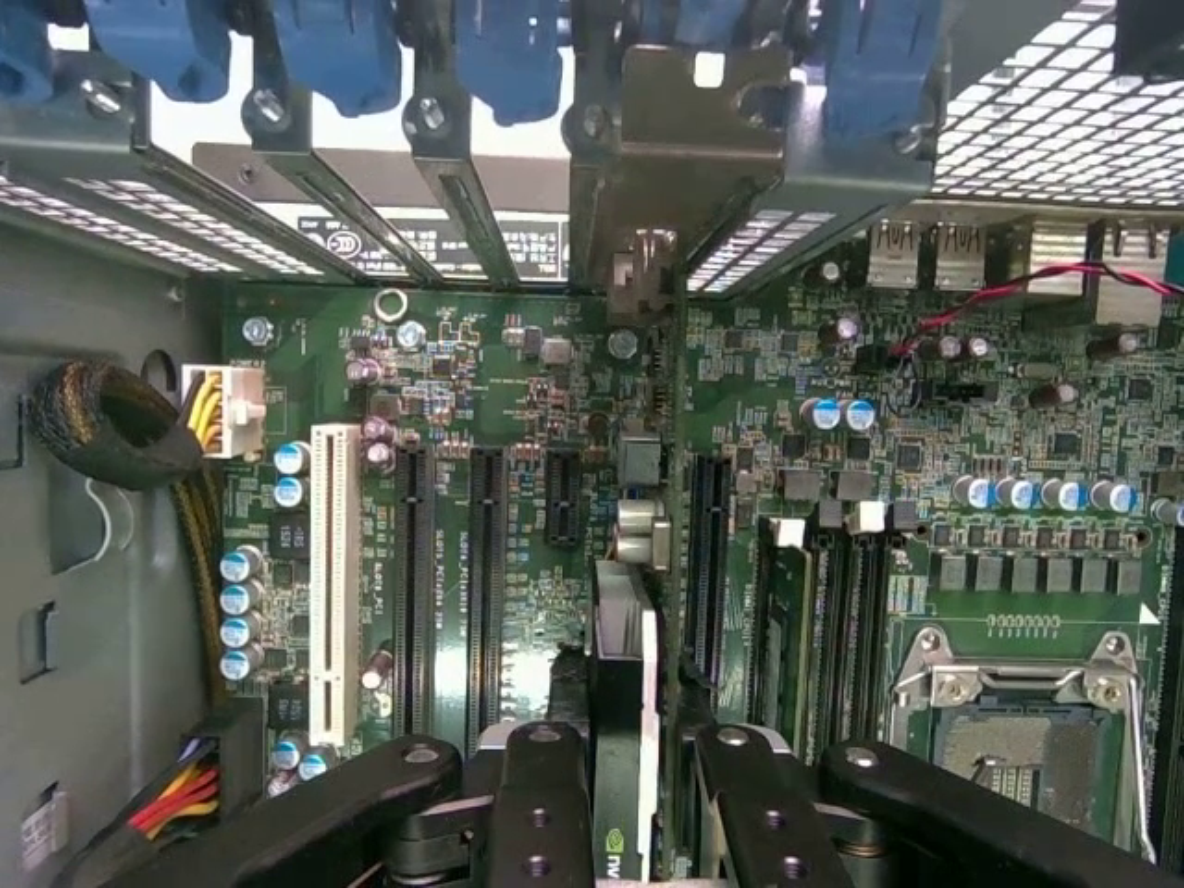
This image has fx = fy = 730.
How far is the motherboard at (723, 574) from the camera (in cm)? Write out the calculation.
Physical size ≈ 26.6 cm
Edge pixels: (250, 578), (1171, 572)
Size in the image = √((1171 - 250)² + (578 - 572)²) = 921 px
Distance = focal length · physical size / size in the image = 730 · 26.6 / 921 = 21.1 cm
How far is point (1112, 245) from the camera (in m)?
0.175
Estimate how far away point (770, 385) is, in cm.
20.5
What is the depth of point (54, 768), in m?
0.150
